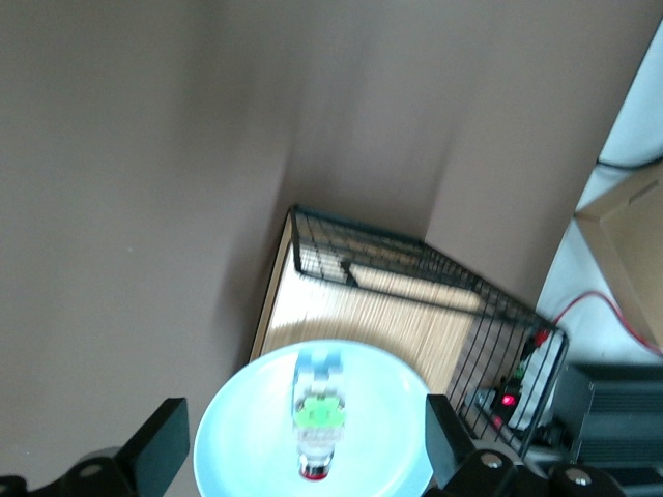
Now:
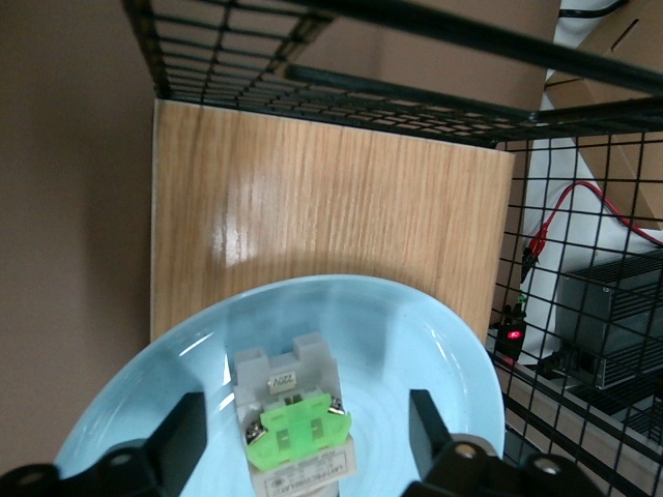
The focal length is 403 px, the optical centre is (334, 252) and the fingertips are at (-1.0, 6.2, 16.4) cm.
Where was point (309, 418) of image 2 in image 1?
[326, 409]
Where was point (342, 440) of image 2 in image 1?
[341, 424]
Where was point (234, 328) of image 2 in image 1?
[302, 356]
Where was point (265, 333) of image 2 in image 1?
[316, 362]
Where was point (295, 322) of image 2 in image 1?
[332, 360]
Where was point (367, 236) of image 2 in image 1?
[380, 325]
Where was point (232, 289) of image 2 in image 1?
[304, 338]
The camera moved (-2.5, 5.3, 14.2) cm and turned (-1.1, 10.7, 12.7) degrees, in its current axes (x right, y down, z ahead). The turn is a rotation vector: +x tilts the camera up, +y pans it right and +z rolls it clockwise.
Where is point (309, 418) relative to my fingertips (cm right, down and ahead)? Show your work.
In image 1: (326, 409)
Lens distortion: small
With the camera's turn undone = (326, 409) rotated by (1.1, -10.7, -12.7) degrees = (285, 408)
Disparity in x = 285 − 309 = -24 px
Pixels from centre = 285 − 334 = -49 px
Depth = (focal length × move right − pixels from centre × move ahead) / disparity = (403 × (-2.5) − (-49) × 14.2) / (-24) = (-1007.5 − (-695.8)) / (-24) = -311.7 / (-24) = 13.0 cm
Right of the camera = (x − centre x) × depth / focal length = (309 − 334) × 13.0 / 403 = -0.8 cm
Down from the camera = (y − centre y) × depth / focal length = (418 − 252) × 13.0 / 403 = 5.4 cm
Offset = (right, down, depth) − fingertips = (-0.8, 5.4, 13.0) − (-1.0, 6.2, 16.4) = (0.2, -0.8, -3.4) cm
If I closed now, would that point be between the fingertips? maybe
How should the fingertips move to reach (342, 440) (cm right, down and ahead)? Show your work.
In image 1: (341, 424)
Lens distortion: small
With the camera's turn undone = (341, 424) rotated by (1.1, -10.7, -12.7) degrees = (303, 418)
Disparity in x = 303 − 342 = -39 px
Pixels from centre = 303 − 334 = -31 px
Depth = (focal length × move right − pixels from centre × move ahead) / disparity = (403 × (-2.5) − (-31) × 14.2) / (-39) = (-1007.5 − (-440.2)) / (-39) = -567.3 / (-39) = 14.5 cm
Right of the camera = (x − centre x) × depth / focal length = (342 − 334) × 14.5 / 403 = 0.3 cm
Down from the camera = (y − centre y) × depth / focal length = (440 − 252) × 14.5 / 403 = 6.8 cm
Offset = (right, down, depth) − fingertips = (0.3, 6.8, 14.5) − (-1.0, 6.2, 16.4) = (1.3, 0.6, -1.9) cm
If I closed now, would that point be between the fingertips? yes
